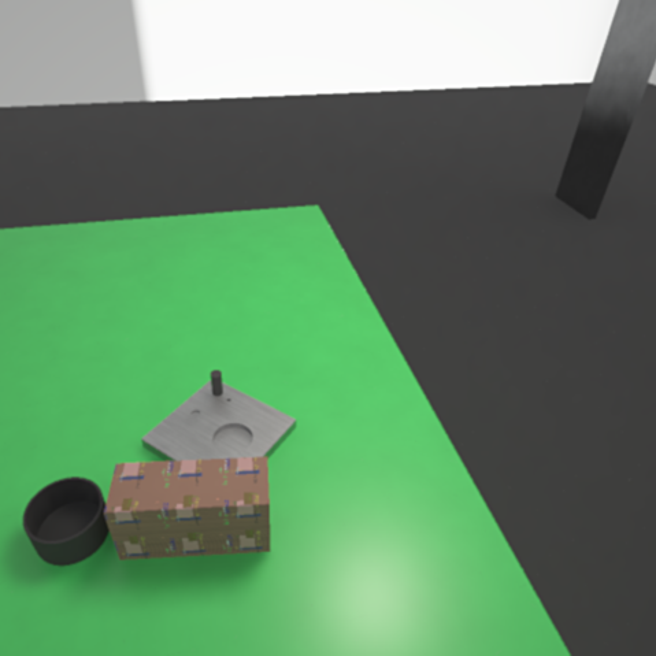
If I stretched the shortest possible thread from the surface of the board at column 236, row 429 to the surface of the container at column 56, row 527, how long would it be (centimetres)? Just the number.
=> 8.2
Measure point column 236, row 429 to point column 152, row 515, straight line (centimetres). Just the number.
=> 18.6
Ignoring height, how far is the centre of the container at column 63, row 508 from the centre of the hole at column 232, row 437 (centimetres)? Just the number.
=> 19.4
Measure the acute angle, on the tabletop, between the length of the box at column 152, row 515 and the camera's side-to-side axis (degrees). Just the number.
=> 7
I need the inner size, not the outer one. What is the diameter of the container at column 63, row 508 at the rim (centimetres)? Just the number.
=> 7.0
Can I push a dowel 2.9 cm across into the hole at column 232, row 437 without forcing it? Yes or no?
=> yes
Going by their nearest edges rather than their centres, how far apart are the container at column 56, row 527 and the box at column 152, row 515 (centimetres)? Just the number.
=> 1.6
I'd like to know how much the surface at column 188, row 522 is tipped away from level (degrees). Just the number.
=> 90
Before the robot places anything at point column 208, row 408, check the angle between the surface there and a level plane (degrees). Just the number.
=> 0
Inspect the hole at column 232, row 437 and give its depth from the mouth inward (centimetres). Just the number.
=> 0.8
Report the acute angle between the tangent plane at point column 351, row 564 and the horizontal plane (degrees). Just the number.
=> 0
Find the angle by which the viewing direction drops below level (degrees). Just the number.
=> 37
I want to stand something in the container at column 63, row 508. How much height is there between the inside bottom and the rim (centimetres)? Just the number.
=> 3.8
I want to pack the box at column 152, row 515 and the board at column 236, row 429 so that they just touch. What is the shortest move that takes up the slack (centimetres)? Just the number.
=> 0.5
